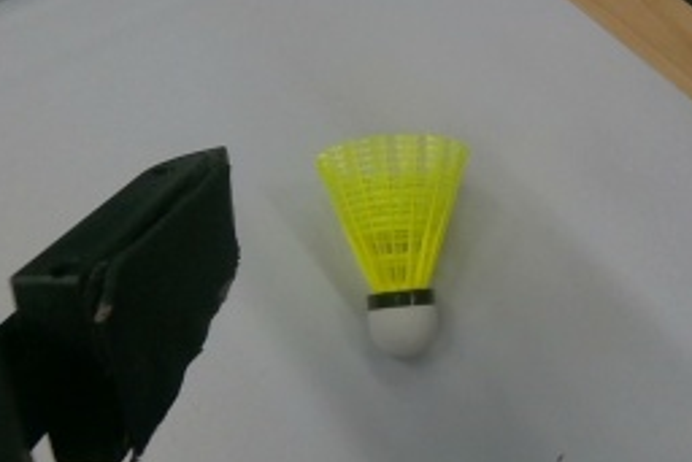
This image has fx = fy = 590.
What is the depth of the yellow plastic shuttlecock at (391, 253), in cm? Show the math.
Actual size ≈ 8.1 cm
Edges: (391, 136), (391, 352)
Apparent size = 352 − 136 = 216 px
Depth = focal length × actual size ÷ apparent size = 590 × 8.1 ÷ 216 = 22.1 cm
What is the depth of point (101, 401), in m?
0.061
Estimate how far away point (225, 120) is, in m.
0.283
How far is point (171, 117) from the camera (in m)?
0.279
